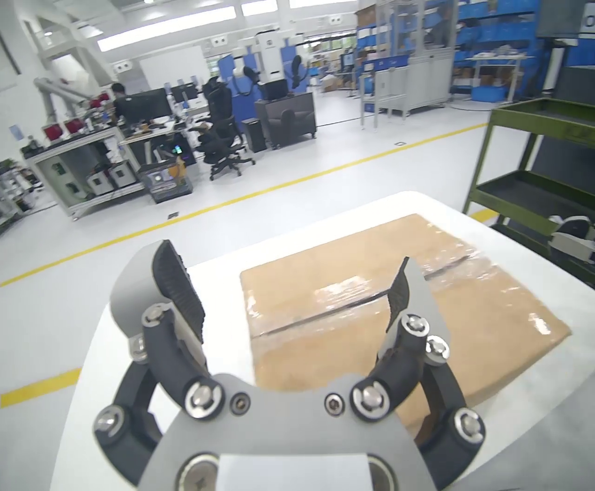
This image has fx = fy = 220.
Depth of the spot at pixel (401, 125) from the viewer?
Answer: about 139.0 inches
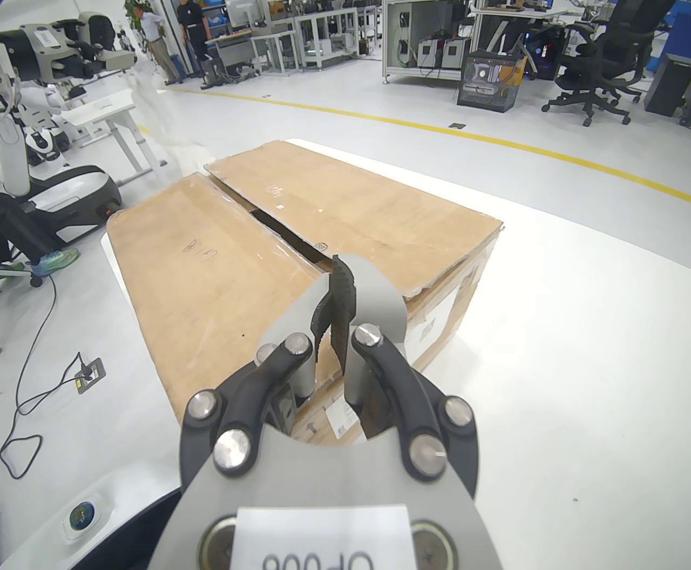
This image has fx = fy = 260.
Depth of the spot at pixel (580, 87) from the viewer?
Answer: about 77.9 inches
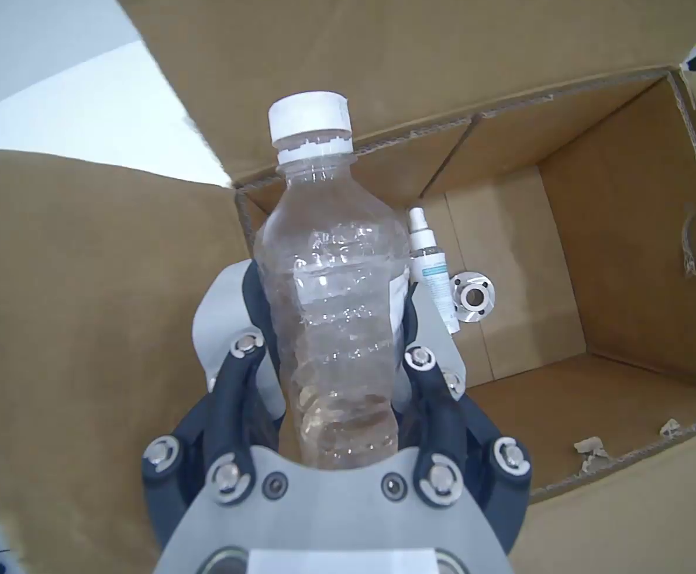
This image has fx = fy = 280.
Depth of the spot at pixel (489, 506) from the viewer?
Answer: about 2.4 inches
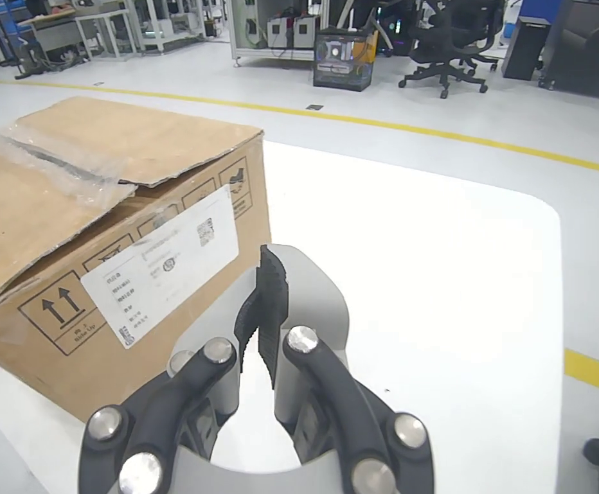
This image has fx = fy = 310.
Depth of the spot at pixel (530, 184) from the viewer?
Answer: about 68.7 inches
